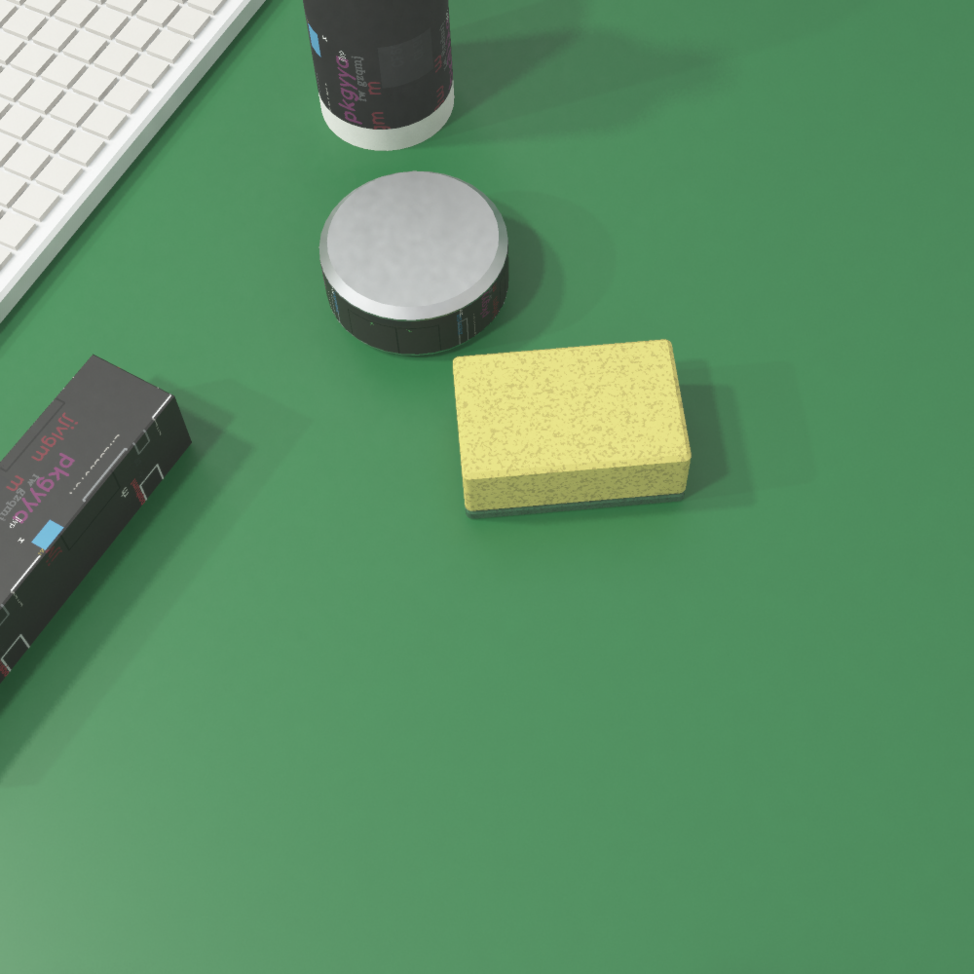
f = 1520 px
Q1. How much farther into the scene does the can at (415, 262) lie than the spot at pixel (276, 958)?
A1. Approximately 11.5 cm

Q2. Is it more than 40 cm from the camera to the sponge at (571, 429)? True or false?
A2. True

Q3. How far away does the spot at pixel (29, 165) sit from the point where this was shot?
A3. Approximately 73.3 cm

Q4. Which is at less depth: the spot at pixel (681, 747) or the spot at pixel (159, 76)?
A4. The spot at pixel (681, 747)

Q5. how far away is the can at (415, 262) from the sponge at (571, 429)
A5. Approximately 11.1 cm

